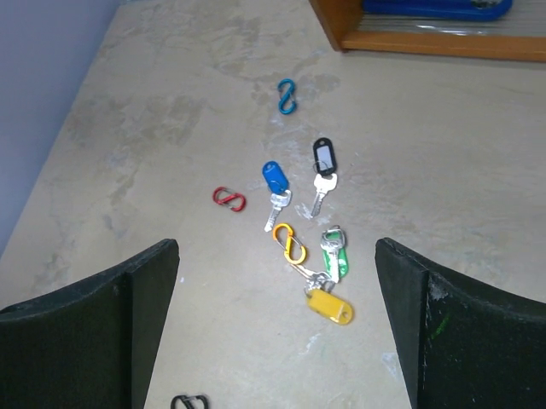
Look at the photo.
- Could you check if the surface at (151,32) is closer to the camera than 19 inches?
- no
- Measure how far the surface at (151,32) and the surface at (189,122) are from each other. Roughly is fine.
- approx. 11 inches
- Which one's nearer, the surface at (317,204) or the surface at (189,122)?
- the surface at (317,204)
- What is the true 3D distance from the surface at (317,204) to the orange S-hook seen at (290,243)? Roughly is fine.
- approx. 2 inches
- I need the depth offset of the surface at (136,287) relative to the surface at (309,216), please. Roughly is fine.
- approx. -10 inches
